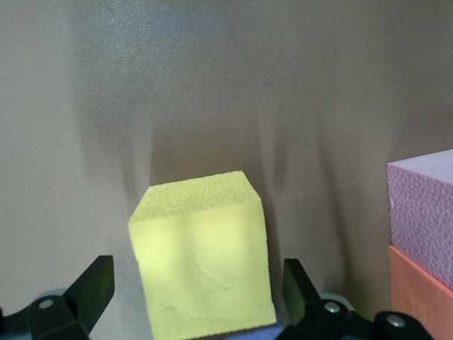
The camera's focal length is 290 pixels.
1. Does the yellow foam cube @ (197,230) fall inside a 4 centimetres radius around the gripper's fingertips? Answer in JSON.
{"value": false}
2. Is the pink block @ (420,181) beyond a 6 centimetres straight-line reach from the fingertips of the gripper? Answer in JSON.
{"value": true}
